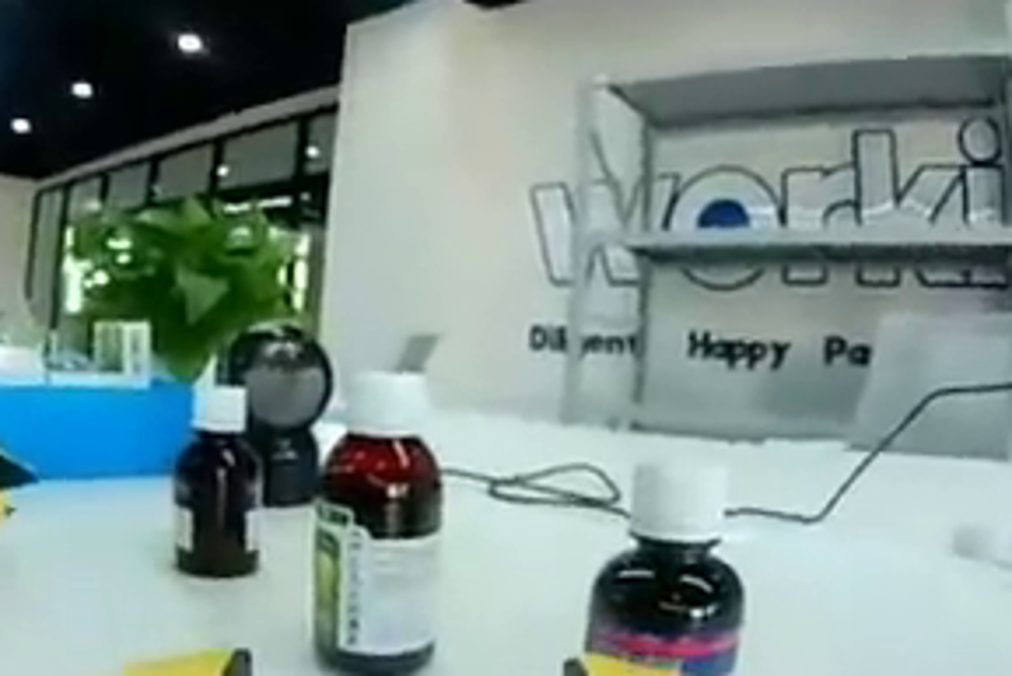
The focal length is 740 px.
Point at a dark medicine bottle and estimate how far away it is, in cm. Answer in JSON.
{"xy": [376, 565], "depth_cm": 25.5}
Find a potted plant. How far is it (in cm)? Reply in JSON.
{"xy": [197, 267], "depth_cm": 88.6}
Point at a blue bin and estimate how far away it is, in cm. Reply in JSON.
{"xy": [78, 432], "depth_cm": 54.4}
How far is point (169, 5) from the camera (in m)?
3.808
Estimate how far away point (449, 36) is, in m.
3.404
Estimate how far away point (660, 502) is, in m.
0.197
